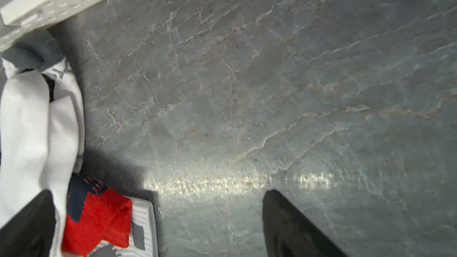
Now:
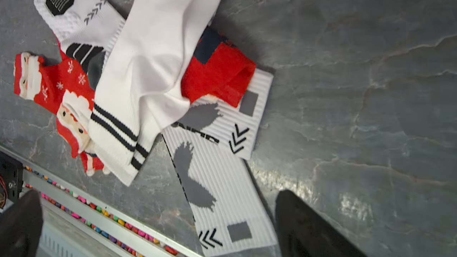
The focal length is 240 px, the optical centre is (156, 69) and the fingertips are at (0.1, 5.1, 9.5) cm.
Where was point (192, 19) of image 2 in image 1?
[52, 177]
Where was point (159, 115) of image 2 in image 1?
out of view
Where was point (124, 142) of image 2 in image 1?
out of view
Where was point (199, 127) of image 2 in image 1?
out of view
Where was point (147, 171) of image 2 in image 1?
out of view
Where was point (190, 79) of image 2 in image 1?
[72, 238]
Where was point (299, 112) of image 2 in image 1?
[186, 229]
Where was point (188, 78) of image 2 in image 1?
[70, 238]
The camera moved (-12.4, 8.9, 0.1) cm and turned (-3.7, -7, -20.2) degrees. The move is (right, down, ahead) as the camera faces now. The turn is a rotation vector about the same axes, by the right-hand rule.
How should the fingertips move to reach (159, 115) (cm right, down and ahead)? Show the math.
Match in image 1: out of view, so can't triangulate
Depth by eye ≈ 24.9 cm
Right of the camera ≈ 0.3 cm
Down from the camera ≈ 4.4 cm
Offset = (right, down, depth) - fingertips = (0.3, 4.4, 24.9) - (0.1, 5.1, 9.5) = (0.2, -0.7, 15.4) cm
Between the fingers? no
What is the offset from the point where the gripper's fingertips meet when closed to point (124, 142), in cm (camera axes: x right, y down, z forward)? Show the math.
Match in image 1: out of view, so can't triangulate
Depth by eye ≈ 29.1 cm
Right of the camera ≈ -3.9 cm
Down from the camera ≈ 8.3 cm
Offset = (right, down, depth) - fingertips = (-3.9, 8.3, 29.1) - (0.1, 5.1, 9.5) = (-4.0, 3.2, 19.6) cm
Between the fingers? no
